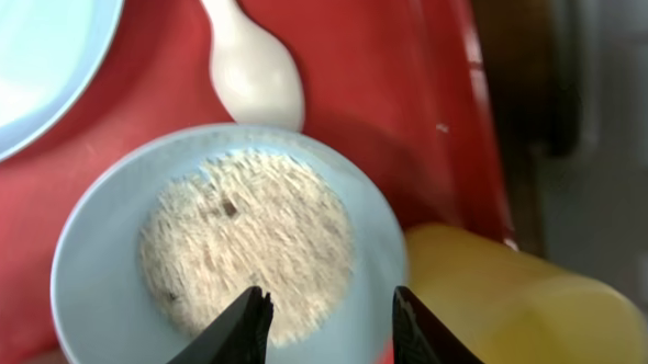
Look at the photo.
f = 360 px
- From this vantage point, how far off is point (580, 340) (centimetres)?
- Approximately 12.4 centimetres.
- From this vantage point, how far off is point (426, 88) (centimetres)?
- Approximately 16.8 centimetres.
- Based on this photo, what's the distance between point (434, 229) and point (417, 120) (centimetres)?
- Approximately 5.3 centimetres.
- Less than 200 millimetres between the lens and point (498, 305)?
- Yes.
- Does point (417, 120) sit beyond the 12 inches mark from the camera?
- No.
